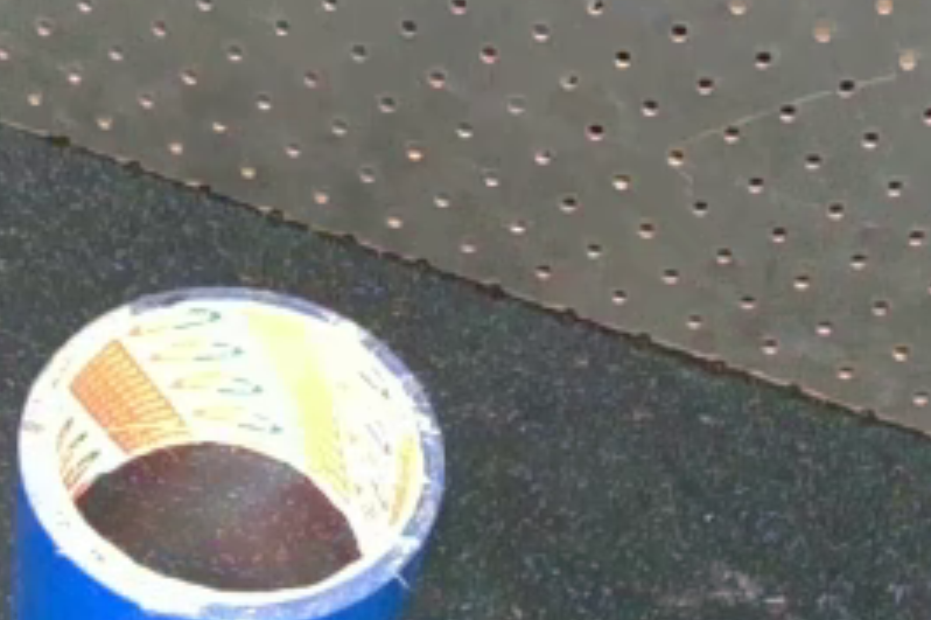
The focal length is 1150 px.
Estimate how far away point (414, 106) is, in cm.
36.1
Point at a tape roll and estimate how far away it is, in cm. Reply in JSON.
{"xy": [229, 446], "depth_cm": 30.2}
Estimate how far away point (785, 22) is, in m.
0.33
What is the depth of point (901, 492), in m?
0.35
